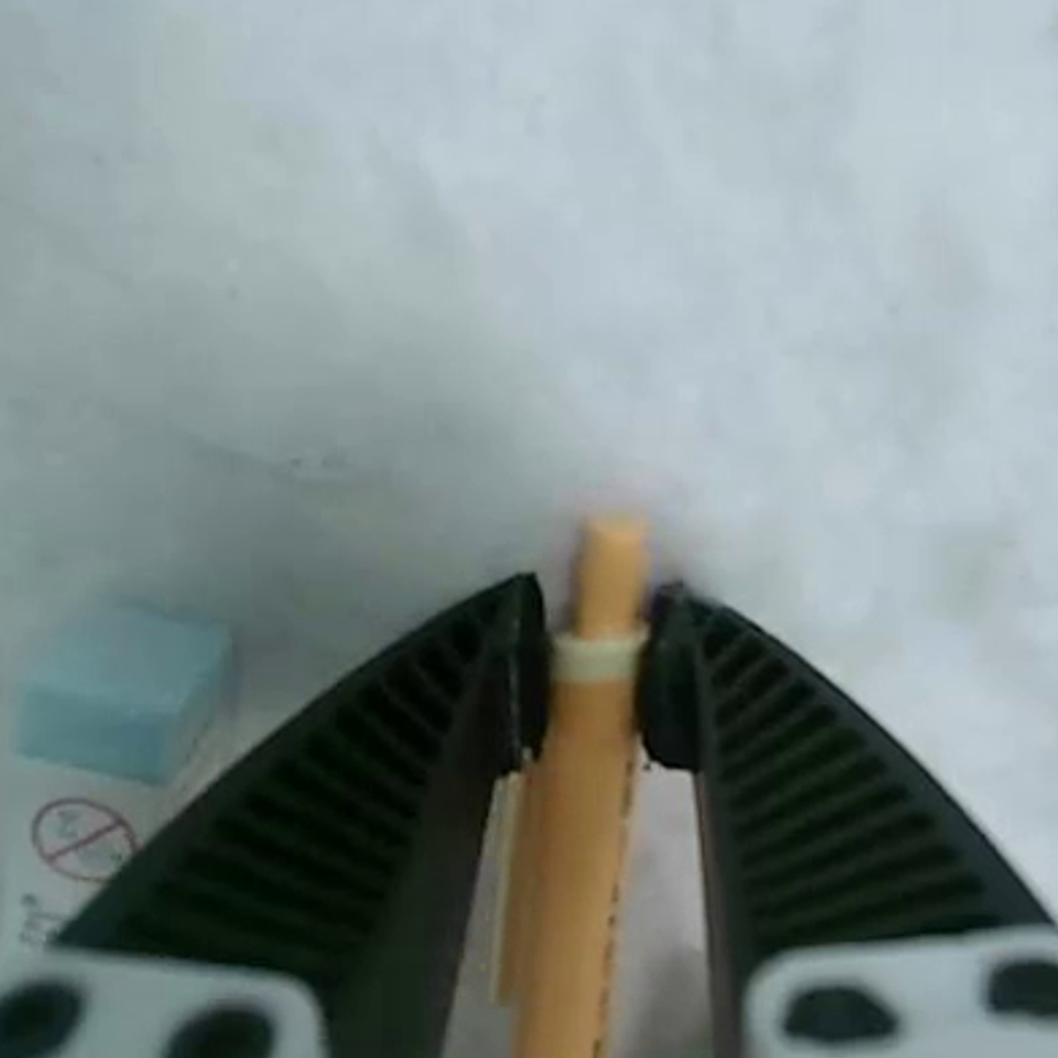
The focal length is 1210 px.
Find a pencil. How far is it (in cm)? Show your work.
Pixel: (595, 713)
Opposite edges: (523, 799), (630, 811)
Size in the image = sqrt((630 - 523)**2 + (811 - 799)**2) = 108 px
Actual size ~ 1.2 cm
Distance = focal length * actual size / size in the image = 1210 * 1.2 / 108 = 13.4 cm
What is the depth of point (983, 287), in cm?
12.3
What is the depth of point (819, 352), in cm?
12.6
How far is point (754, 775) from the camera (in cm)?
10.0
